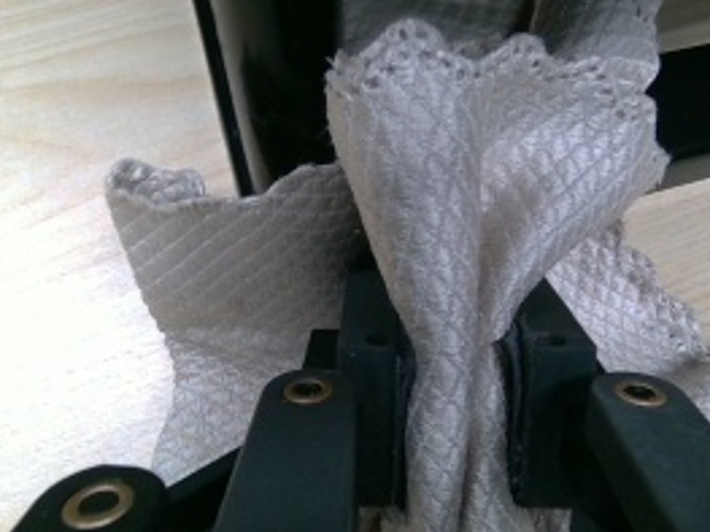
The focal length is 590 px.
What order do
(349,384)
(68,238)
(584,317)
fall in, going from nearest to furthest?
(349,384)
(584,317)
(68,238)

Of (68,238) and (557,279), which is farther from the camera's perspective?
(68,238)

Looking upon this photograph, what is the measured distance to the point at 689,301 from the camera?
0.111 m

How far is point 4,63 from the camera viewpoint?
0.145m

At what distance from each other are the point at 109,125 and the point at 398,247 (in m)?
0.091

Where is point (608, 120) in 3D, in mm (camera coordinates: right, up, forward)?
(37, 21, 83)

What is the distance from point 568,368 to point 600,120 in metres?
0.037

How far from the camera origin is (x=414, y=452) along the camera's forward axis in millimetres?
76

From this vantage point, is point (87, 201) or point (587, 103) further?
point (87, 201)

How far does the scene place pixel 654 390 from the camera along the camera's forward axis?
0.069 metres

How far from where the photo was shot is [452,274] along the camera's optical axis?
0.076 m

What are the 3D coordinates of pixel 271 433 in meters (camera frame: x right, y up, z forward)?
(-0.009, -0.018, 0.064)

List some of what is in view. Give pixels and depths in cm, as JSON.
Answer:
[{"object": "bunched grey-white cloth", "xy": [465, 260], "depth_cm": 7.7}]

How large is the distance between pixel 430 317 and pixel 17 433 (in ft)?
0.261

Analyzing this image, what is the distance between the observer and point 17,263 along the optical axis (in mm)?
122

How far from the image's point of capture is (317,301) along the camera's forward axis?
9.4cm

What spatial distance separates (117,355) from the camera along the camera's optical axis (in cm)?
11.3

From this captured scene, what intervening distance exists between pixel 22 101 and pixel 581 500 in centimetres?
14.3
